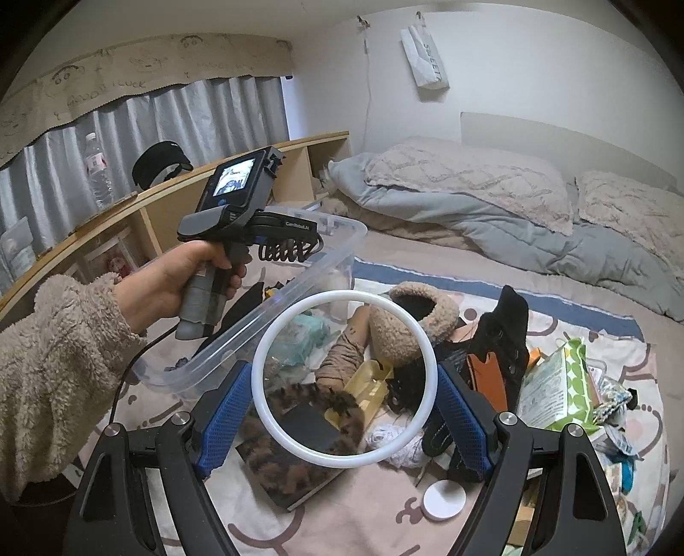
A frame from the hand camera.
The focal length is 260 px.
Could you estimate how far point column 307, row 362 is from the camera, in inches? 16.2 in.
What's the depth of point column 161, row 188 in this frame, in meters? 0.526 m.
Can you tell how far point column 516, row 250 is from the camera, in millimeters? 591 mm.
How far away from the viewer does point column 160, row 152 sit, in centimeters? 51.7 cm.
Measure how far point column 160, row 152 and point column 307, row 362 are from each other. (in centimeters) 67.3 cm.
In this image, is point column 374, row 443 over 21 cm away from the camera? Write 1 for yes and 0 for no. 1
